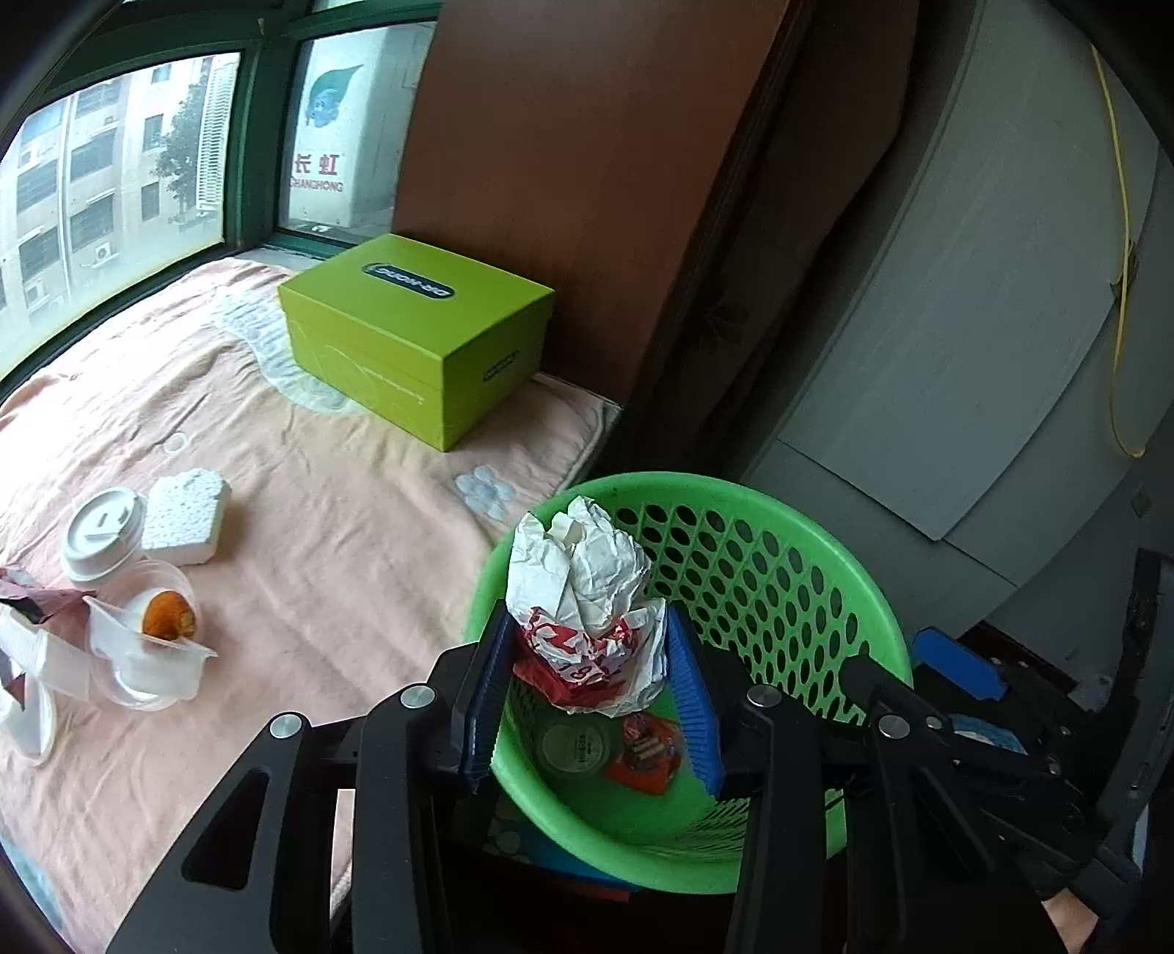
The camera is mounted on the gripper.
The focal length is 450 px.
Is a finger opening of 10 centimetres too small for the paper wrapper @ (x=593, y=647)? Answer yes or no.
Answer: no
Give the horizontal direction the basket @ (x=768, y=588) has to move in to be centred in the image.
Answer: left
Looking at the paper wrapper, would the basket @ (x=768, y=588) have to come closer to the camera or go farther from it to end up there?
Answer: closer
